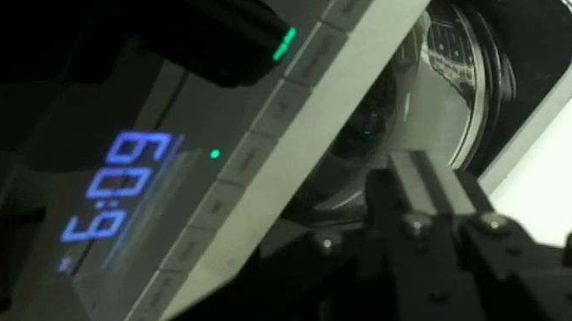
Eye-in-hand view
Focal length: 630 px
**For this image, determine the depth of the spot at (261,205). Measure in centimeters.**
18.9 cm

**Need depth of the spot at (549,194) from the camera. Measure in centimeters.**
35.5 cm

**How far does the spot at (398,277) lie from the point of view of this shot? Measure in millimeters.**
105 mm

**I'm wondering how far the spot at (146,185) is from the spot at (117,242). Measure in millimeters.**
21 mm

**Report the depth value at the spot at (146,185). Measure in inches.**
5.9 in

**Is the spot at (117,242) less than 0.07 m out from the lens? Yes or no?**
no

